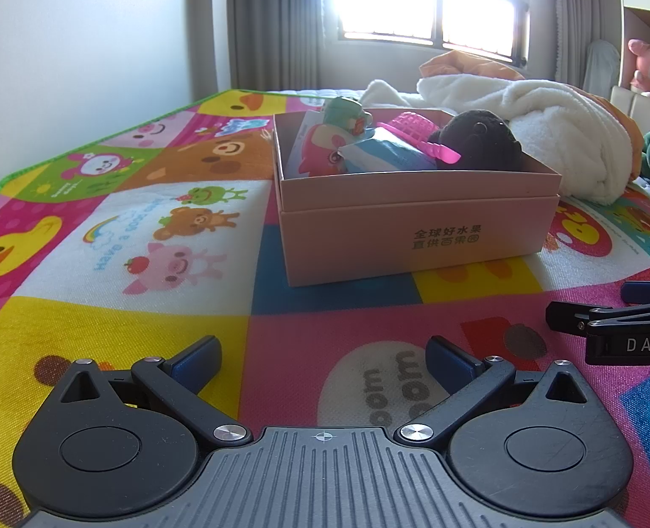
Out of the surface at 357,143 and the surface at 578,174, the one further from the camera is the surface at 578,174.
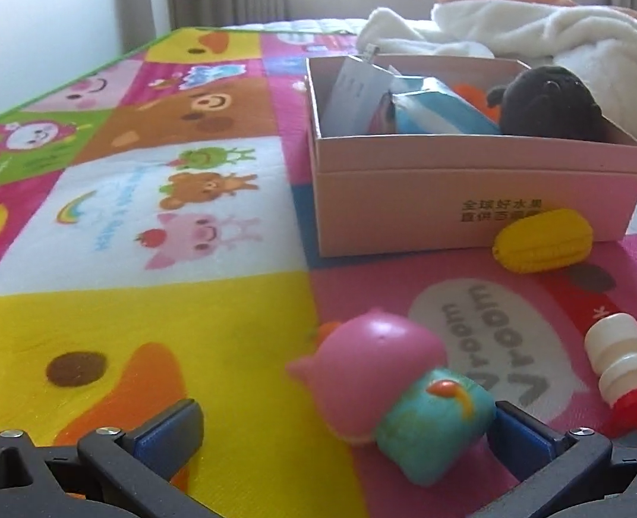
Out of the surface at 290,172 and the surface at 249,311, the one further from the camera is the surface at 290,172.
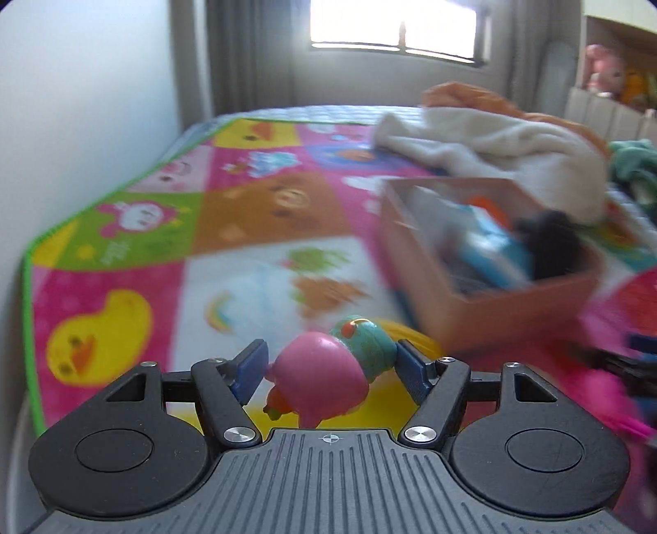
Out of the surface at 503,107 and the surface at 273,306, the one further from the camera is the surface at 503,107.
